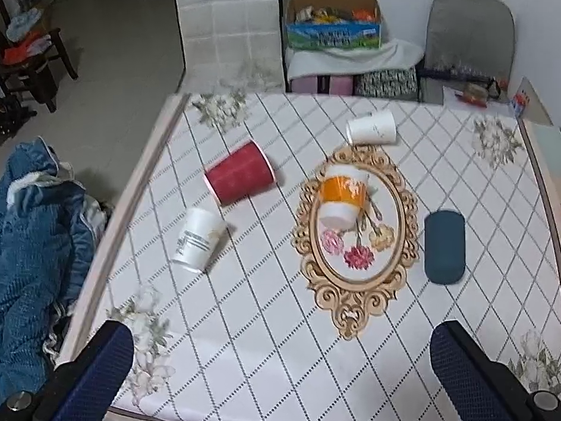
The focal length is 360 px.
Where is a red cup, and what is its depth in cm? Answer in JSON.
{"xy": [245, 173], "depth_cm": 61.3}
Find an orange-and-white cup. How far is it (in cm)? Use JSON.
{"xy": [344, 186], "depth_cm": 57.7}
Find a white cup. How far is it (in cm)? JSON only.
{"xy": [202, 229], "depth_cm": 55.8}
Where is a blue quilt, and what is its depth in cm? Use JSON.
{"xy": [10, 269], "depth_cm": 83.5}
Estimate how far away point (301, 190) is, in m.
0.667
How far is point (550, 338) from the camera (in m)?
0.469
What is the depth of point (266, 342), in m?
0.515
